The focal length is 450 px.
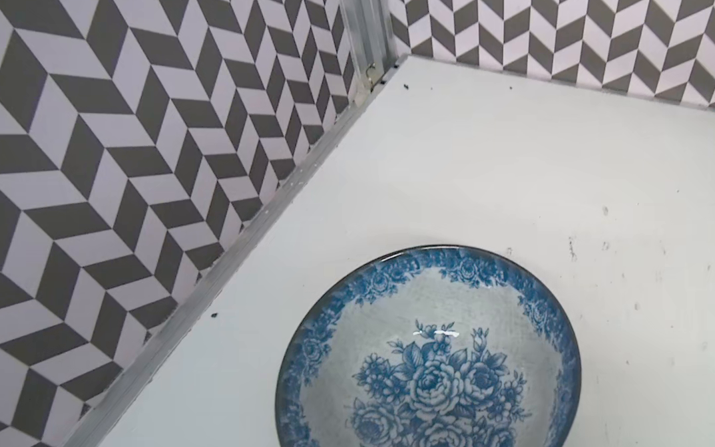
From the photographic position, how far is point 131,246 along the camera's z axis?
0.335 meters

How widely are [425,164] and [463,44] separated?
0.157 metres

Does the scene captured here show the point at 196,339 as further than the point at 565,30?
No

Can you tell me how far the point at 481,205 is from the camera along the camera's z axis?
0.310 meters

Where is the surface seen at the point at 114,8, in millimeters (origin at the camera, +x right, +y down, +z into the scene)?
(-124, -108, 301)

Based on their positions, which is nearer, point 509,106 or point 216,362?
point 216,362

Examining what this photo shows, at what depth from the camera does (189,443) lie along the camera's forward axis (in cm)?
24.8

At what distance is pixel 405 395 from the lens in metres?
0.222

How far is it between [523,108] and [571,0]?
0.305 feet

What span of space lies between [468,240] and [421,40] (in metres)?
0.248

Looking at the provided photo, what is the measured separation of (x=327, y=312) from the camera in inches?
9.45

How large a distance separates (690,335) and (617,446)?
0.077 meters

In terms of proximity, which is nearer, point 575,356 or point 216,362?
point 575,356

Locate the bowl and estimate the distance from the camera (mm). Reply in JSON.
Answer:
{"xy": [428, 386], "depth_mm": 222}

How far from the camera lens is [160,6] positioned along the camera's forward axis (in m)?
0.322

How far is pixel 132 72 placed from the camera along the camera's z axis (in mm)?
315

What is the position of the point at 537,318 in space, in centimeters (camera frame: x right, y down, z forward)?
(9.4, 4.6, 21.5)

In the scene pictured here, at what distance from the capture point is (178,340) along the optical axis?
0.975 ft
